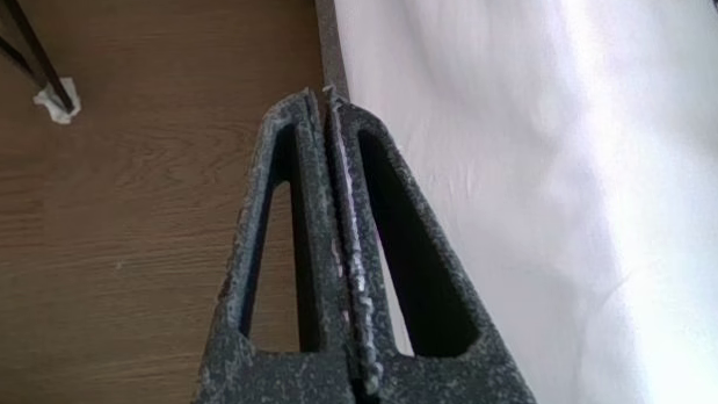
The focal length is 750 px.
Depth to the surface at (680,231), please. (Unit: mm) approximately 180 millimetres
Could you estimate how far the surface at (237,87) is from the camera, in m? approximately 0.772 metres
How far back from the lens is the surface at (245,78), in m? approximately 0.776 metres
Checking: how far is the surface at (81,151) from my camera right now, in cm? approximately 73.5 centimetres
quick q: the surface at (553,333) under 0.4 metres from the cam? yes
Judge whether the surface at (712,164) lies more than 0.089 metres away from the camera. yes
